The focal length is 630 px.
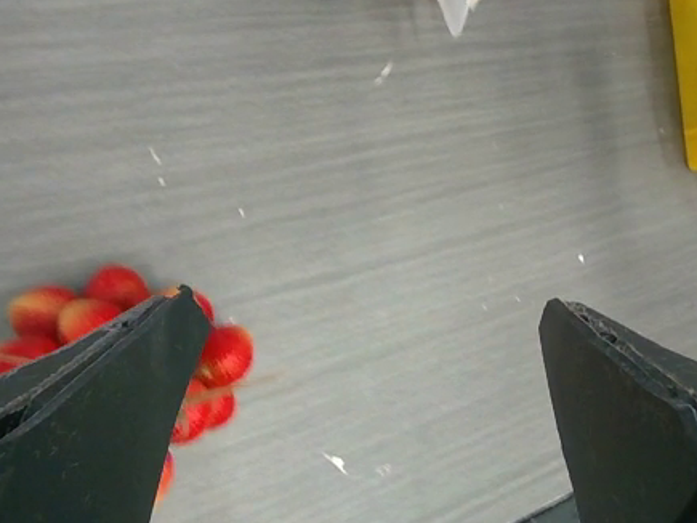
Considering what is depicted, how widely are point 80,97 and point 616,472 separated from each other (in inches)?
15.32

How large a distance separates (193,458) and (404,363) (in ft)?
0.534

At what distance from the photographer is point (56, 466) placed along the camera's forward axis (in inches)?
3.56

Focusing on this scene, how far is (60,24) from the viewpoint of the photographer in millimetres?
397

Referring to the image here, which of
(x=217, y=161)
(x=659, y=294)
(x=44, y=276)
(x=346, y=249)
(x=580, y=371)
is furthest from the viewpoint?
(x=659, y=294)

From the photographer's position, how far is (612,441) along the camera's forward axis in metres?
0.106

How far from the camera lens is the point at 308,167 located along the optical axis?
456 millimetres

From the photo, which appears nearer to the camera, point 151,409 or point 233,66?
point 151,409

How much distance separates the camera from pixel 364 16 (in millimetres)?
482

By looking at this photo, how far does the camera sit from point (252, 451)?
42.8 centimetres

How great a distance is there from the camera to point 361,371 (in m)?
0.462

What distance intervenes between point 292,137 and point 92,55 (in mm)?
139

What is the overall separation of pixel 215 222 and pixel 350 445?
184mm

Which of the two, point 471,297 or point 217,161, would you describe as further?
point 471,297

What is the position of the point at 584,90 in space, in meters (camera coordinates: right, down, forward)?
(0.220, -0.159, 0.567)

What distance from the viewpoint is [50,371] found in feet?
0.329

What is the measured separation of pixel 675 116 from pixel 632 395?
61.6 centimetres

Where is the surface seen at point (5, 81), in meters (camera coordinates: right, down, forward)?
(-0.206, -0.109, 0.383)

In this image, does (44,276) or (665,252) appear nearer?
(44,276)

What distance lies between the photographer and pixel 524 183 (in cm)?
53.3

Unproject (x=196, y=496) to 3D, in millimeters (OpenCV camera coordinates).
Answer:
(-97, 149, 412)

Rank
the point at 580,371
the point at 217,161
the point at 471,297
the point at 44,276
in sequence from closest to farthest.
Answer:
the point at 580,371 → the point at 44,276 → the point at 217,161 → the point at 471,297

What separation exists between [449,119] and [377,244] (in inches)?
4.87
